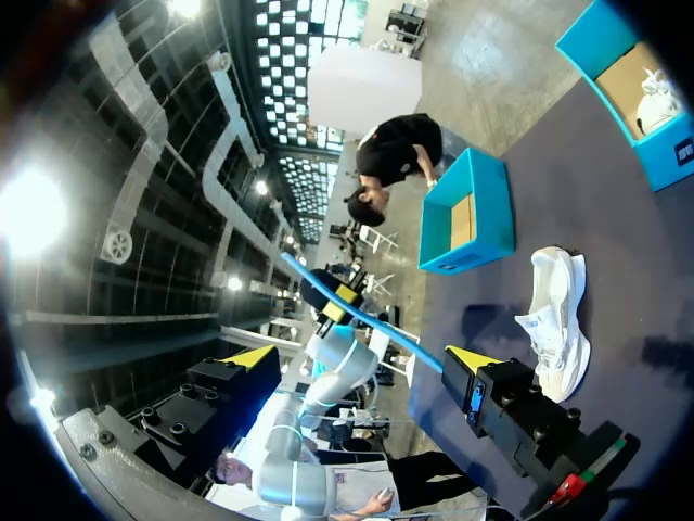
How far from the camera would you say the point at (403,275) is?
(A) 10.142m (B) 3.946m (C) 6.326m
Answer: (B)
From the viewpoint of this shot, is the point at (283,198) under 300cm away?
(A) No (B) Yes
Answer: (A)
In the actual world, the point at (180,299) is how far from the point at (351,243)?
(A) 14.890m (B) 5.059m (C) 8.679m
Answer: (B)
